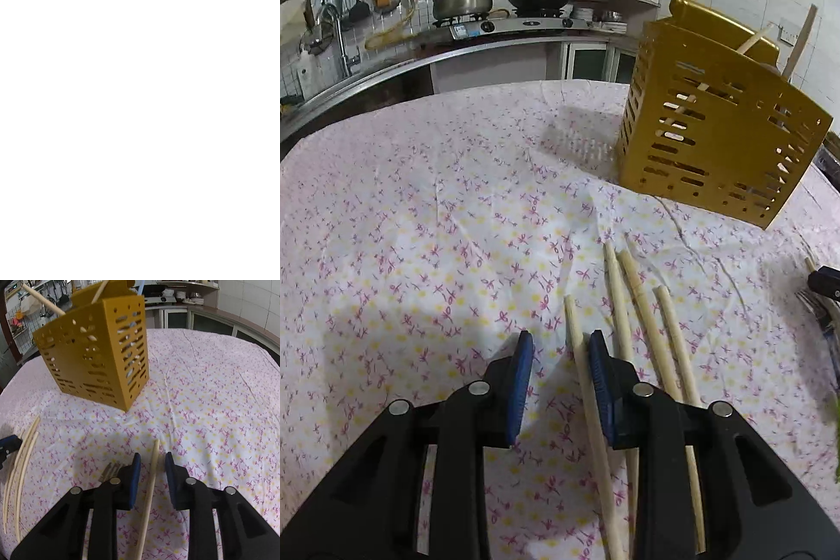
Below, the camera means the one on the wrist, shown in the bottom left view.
The vector from the single chopstick @ (x=150, y=486) to the tablecloth @ (x=226, y=417) has a length of 12.2 centimetres.
The camera is separated from the fork @ (x=108, y=470) by 12.8 centimetres.
Of the spot at (x=112, y=381) and the spot at (x=197, y=374), the more distant from the viewpoint is the spot at (x=197, y=374).
Of the tablecloth @ (x=226, y=417) and the single chopstick @ (x=150, y=486), the more remote from the camera is the tablecloth.
